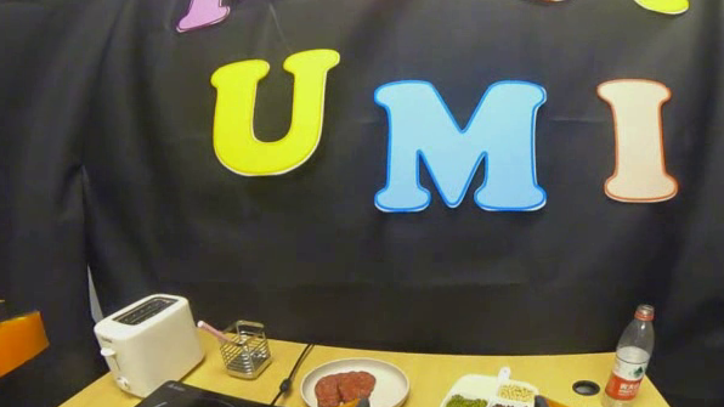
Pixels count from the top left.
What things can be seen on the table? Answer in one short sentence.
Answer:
On the table are a white toaster, a small wire basket, a flat black appliance, a plate of reddish patties, a white divided dish of food and a bottle with a red and white label.
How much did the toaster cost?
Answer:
Can't tell from the photo.
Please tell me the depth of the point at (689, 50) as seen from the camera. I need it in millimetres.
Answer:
589 mm
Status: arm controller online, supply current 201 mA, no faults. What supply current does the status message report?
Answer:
201 mA
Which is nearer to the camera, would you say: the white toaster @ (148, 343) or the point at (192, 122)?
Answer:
The white toaster @ (148, 343)
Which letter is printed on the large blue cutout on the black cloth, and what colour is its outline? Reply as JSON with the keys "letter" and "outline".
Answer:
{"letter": "M", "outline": "blue"}
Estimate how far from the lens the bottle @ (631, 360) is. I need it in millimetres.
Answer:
471 mm
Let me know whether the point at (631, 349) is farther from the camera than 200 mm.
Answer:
Yes
